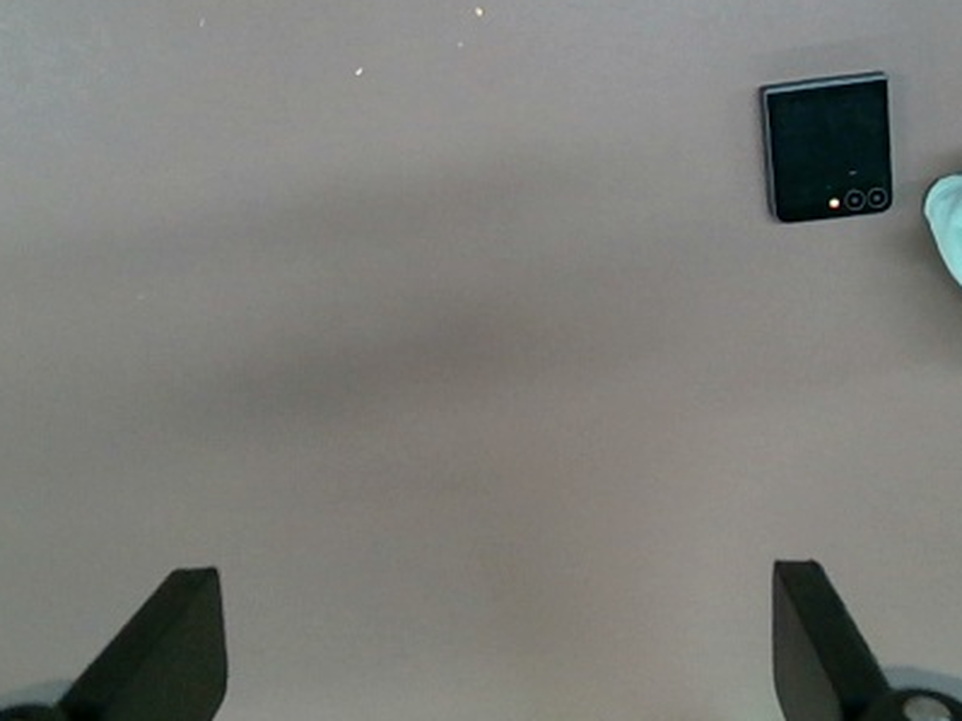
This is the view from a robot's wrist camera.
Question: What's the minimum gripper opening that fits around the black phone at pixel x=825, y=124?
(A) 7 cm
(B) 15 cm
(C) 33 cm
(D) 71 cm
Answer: A

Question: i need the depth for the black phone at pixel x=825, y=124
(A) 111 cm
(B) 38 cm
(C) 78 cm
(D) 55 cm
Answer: D

